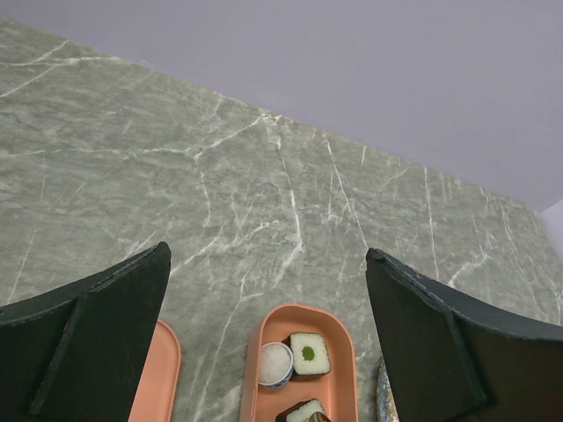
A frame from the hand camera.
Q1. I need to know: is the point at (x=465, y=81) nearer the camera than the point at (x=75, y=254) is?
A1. No

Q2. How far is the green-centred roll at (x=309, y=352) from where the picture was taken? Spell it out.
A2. Thirty-four centimetres

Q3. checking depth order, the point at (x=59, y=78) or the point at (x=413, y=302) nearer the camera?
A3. The point at (x=413, y=302)

